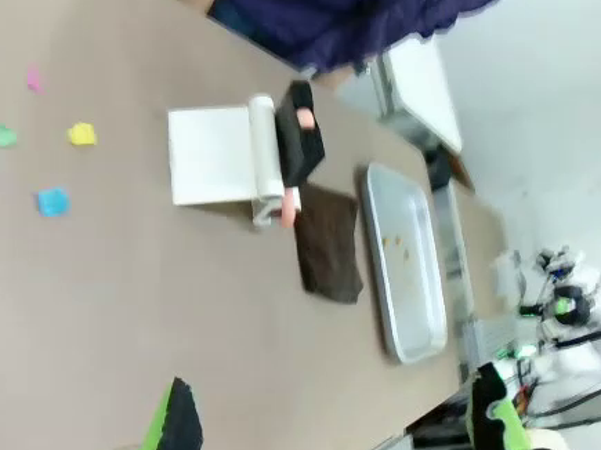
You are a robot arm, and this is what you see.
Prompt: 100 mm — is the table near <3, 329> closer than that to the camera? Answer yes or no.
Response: no

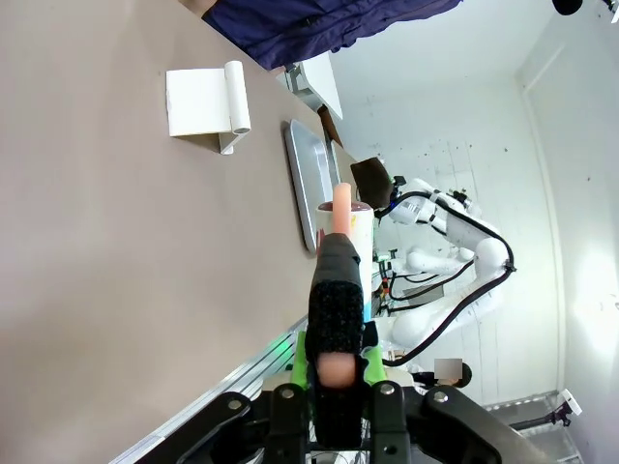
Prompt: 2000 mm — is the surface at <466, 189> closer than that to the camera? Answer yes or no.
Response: no

